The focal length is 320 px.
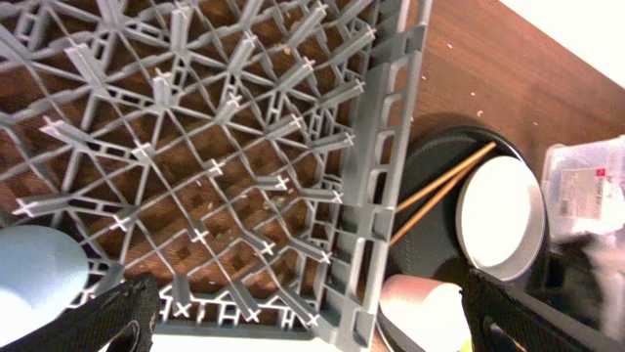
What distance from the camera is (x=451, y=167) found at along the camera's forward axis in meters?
0.46

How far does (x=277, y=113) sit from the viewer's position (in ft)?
1.12

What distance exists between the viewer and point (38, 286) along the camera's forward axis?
0.20 meters

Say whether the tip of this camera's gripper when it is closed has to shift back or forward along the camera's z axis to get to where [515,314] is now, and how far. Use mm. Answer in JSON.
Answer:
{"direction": "back", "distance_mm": 23}

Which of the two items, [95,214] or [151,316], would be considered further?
[95,214]

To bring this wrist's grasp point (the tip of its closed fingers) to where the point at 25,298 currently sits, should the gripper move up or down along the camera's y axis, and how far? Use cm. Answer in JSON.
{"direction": "down", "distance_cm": 3.8}

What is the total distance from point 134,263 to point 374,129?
26.6 cm

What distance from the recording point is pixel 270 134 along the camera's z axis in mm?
325

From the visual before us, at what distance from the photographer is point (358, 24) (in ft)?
1.29

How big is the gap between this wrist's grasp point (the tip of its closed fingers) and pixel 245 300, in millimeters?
233

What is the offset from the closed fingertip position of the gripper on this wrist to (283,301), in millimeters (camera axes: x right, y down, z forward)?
(-30, 97, 235)

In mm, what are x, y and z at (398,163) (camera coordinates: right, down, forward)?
(81, -12, 301)

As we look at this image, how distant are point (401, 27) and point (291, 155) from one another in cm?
18.7

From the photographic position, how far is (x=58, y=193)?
10.23 inches

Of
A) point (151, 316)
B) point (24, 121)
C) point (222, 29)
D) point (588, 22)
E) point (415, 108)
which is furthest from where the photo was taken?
point (588, 22)

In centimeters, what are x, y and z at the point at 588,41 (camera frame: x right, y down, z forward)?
(50.4, -24.7, 57.5)

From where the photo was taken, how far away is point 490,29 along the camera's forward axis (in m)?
0.51

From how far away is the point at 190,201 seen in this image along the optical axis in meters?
0.31

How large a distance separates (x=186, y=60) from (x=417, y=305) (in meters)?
0.34

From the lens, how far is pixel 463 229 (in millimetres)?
445

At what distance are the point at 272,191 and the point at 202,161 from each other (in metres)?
0.08

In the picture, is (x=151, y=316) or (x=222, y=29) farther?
(x=222, y=29)

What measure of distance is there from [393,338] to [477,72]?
0.41m

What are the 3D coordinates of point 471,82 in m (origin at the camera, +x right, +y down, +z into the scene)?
(0.245, -0.146, 0.489)

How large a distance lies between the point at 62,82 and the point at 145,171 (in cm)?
9.8

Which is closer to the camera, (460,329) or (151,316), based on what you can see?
(151,316)

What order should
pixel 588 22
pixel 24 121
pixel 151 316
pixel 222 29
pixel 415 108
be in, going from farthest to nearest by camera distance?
1. pixel 588 22
2. pixel 415 108
3. pixel 222 29
4. pixel 24 121
5. pixel 151 316
